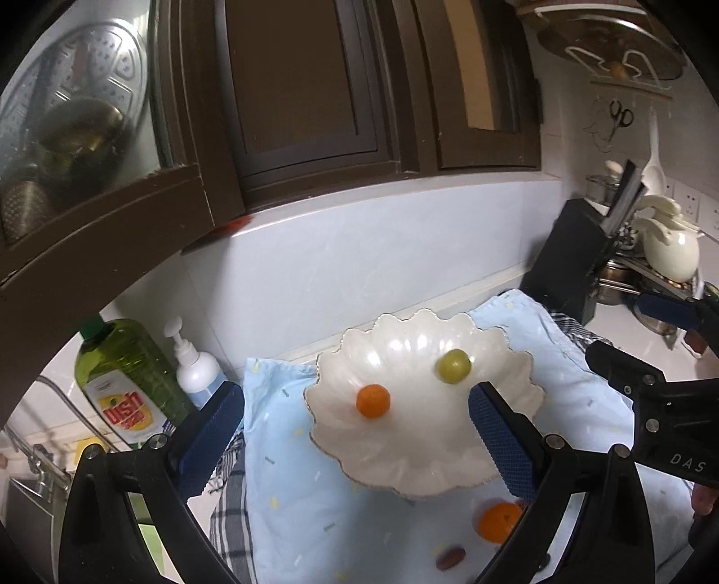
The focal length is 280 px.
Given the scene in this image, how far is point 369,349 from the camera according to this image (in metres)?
0.402

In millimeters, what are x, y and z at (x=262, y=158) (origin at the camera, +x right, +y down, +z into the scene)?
(-153, -239, 388)

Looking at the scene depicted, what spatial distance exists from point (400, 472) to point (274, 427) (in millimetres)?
182

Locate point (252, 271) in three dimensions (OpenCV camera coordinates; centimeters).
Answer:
(-12.7, -4.2, 32.0)

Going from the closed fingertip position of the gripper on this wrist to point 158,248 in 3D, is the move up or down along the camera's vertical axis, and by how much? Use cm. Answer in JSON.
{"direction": "up", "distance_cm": 8.2}

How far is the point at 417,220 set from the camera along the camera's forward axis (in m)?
0.379

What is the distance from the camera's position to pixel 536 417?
0.288 m

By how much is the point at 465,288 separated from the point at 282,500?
45.0 cm

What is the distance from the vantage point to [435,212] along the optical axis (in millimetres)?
385

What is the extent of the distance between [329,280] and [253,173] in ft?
0.739

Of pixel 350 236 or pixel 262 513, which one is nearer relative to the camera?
pixel 262 513

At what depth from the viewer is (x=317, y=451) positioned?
30.9 cm

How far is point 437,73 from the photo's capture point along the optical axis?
33.2 centimetres

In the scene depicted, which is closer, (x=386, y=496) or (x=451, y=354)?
(x=386, y=496)

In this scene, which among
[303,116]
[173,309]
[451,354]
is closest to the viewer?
[173,309]

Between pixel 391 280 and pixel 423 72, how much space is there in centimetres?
36.6

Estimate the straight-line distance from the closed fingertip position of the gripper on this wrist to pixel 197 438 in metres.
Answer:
0.079

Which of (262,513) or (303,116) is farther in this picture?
(303,116)

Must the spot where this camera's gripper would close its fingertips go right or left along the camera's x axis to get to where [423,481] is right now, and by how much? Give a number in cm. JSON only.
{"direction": "right", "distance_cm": 6.7}

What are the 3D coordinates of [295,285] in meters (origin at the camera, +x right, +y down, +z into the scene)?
(-0.079, -0.026, 0.353)

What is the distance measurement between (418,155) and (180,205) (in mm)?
368

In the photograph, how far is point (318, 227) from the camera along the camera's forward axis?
329mm

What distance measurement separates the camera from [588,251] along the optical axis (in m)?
0.337

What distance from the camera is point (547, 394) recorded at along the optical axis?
312mm

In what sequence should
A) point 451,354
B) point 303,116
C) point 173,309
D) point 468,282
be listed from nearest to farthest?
1. point 173,309
2. point 451,354
3. point 303,116
4. point 468,282

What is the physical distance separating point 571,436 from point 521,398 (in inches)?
4.09

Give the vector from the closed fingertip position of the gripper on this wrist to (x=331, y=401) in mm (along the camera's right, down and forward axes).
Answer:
(-31, 87, 204)
